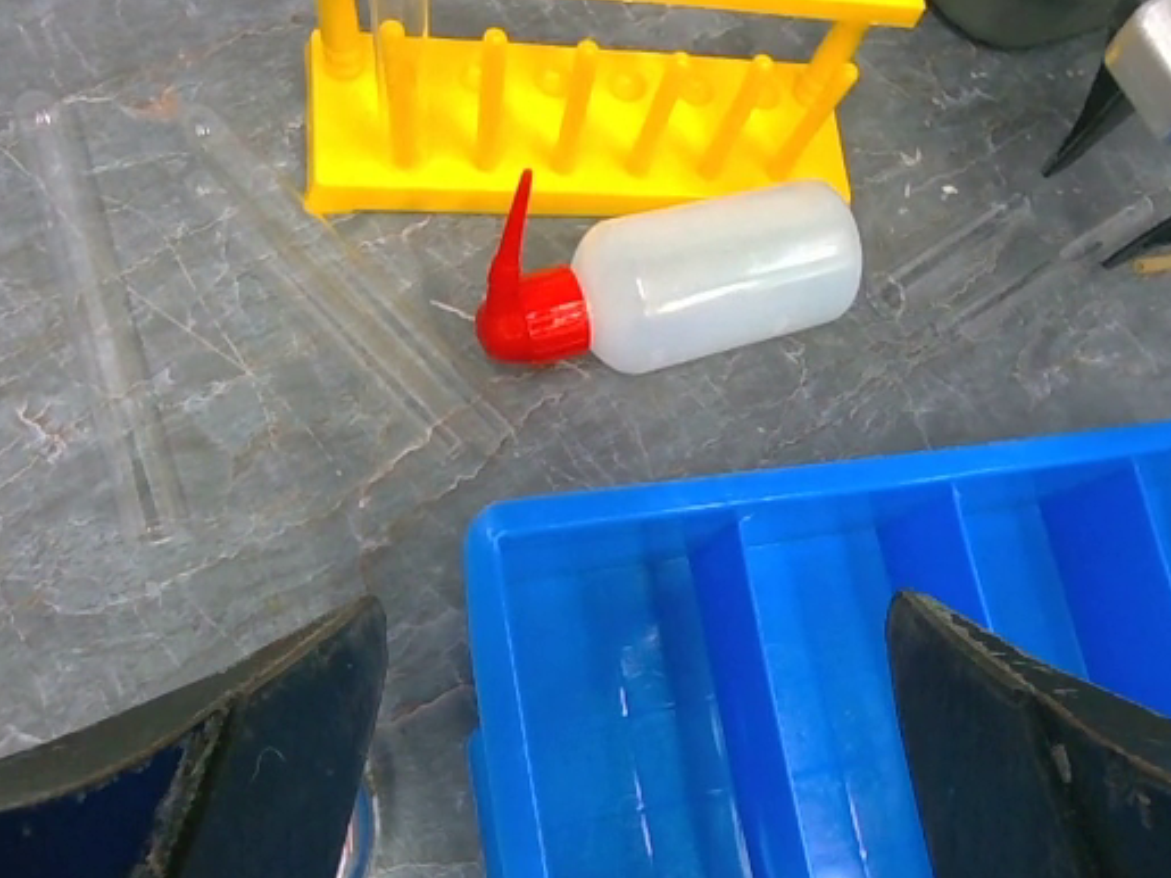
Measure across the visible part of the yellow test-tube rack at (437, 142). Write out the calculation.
True span: about 21.6 cm
Edges: (308, 85), (851, 85)
Span in pixels = 851 - 308 = 543 px
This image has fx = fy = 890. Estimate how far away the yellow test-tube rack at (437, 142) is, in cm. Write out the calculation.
Depth = focal length * true span / span in pixels = 890 * 21.6 / 543 = 35.4 cm
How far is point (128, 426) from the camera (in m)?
0.32
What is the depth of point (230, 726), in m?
0.09
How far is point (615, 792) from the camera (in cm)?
32.1
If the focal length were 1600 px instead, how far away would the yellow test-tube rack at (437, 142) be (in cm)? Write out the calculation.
Depth = focal length * true span / span in pixels = 1600 * 21.6 / 543 = 63.6 cm
